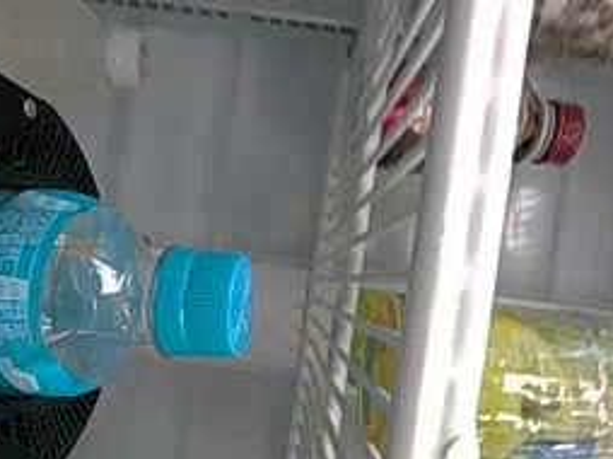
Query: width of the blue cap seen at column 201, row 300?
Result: 3.0 cm.
